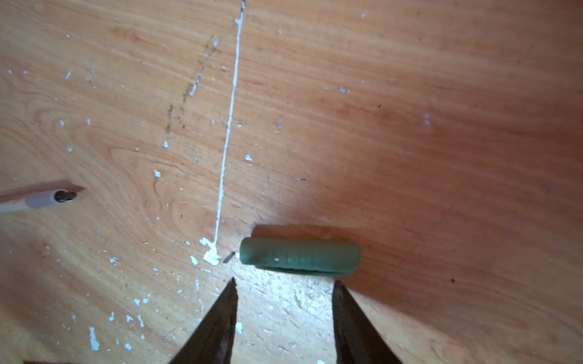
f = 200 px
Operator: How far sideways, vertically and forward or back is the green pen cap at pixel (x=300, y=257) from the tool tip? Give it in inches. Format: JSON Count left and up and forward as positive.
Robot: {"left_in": -0.3, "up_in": 0.5, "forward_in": 0.3}
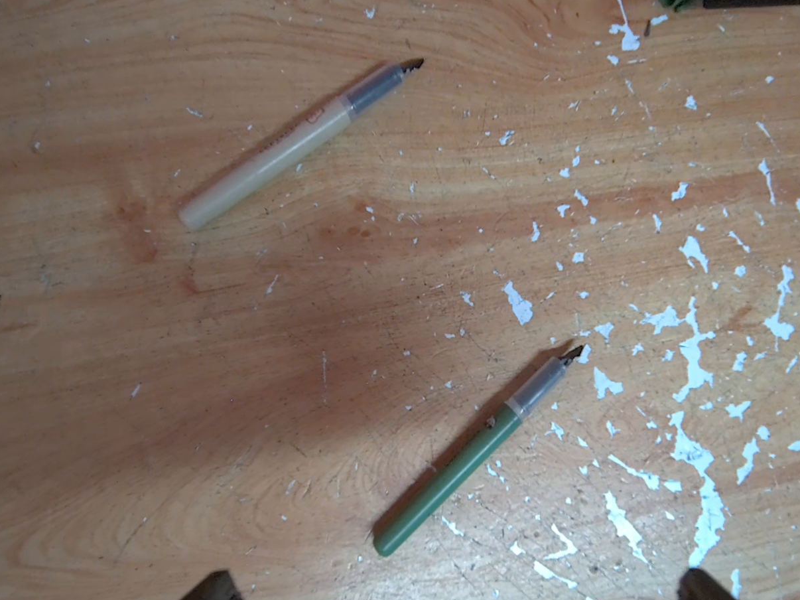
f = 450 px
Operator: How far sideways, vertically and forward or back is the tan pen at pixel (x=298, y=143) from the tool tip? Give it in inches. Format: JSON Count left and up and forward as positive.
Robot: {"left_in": 2.5, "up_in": 2.9, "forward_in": 5.5}
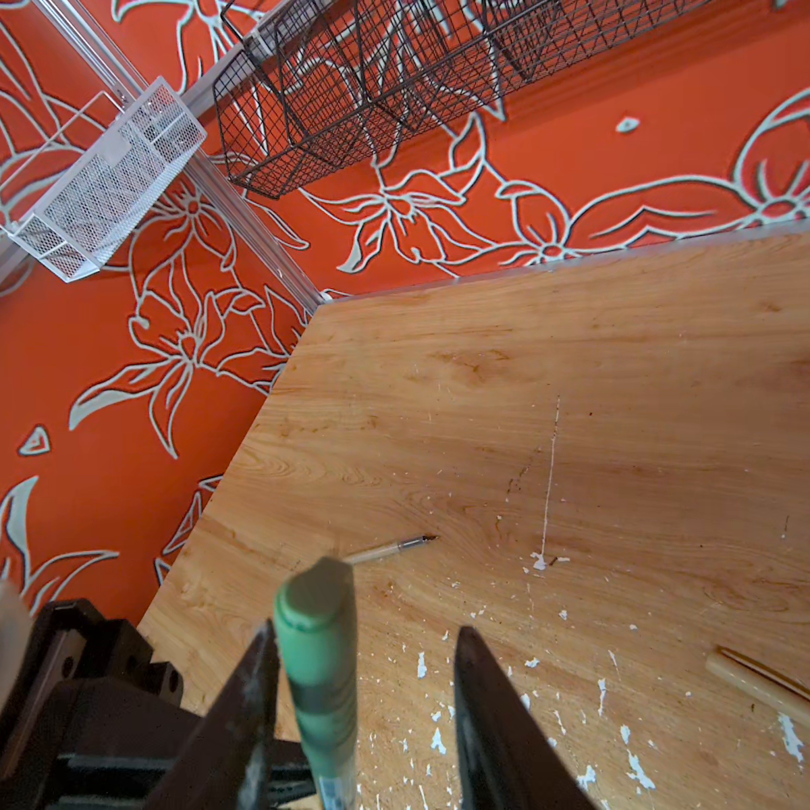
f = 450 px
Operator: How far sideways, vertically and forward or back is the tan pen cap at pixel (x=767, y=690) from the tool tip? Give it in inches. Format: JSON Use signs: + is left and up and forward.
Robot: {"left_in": -9.9, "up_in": -7.8, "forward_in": 4.7}
